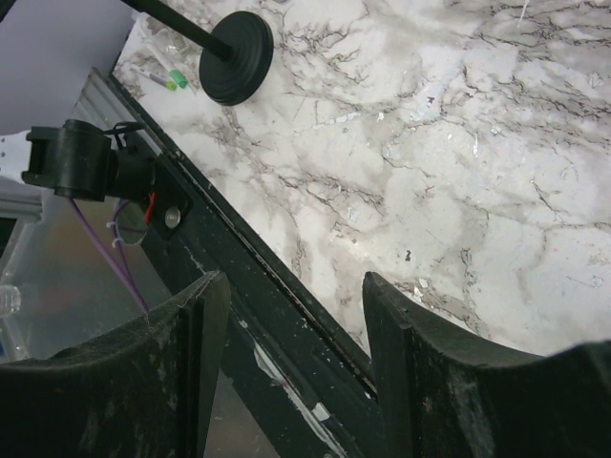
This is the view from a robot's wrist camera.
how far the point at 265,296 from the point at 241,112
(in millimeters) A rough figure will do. 221
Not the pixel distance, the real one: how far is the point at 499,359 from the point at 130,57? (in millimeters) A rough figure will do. 693
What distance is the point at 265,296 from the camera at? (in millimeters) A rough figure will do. 407
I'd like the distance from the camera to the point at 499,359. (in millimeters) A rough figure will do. 62
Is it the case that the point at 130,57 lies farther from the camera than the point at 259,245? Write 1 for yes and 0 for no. 1
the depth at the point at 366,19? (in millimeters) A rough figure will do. 365
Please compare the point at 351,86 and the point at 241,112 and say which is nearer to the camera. point at 351,86
